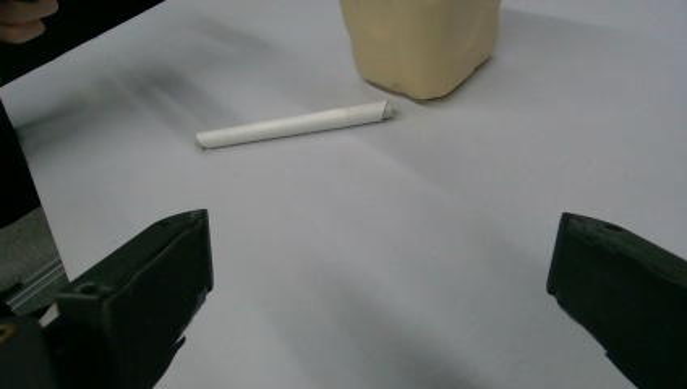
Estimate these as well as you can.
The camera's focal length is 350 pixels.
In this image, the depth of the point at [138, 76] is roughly fifteen inches.
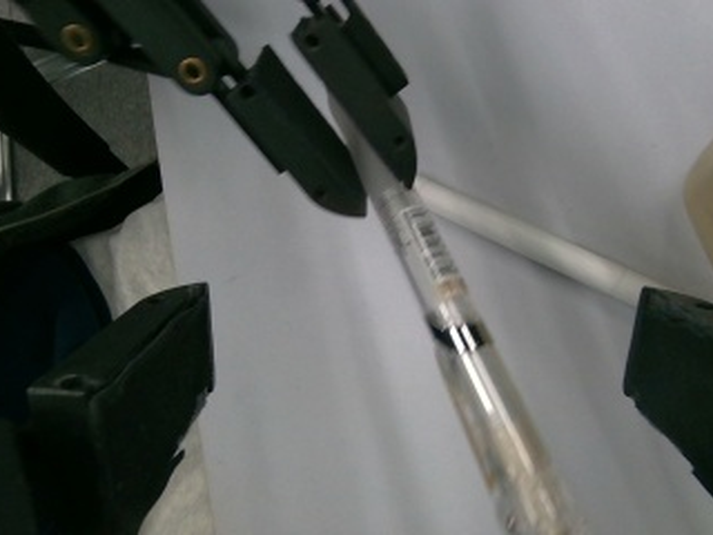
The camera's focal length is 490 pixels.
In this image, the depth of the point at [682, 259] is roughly seven inches.
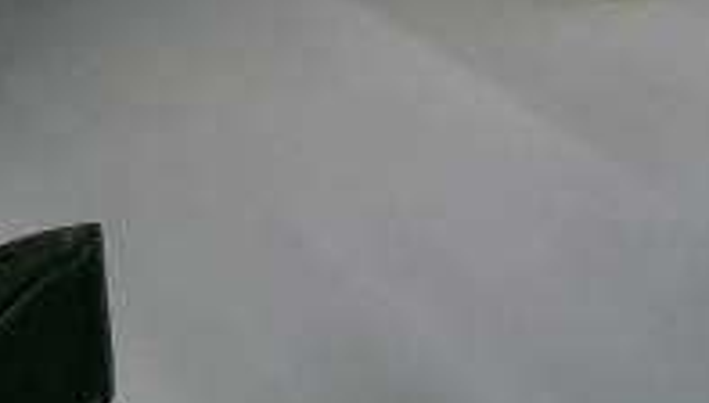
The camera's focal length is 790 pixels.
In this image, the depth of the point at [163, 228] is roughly nine inches.
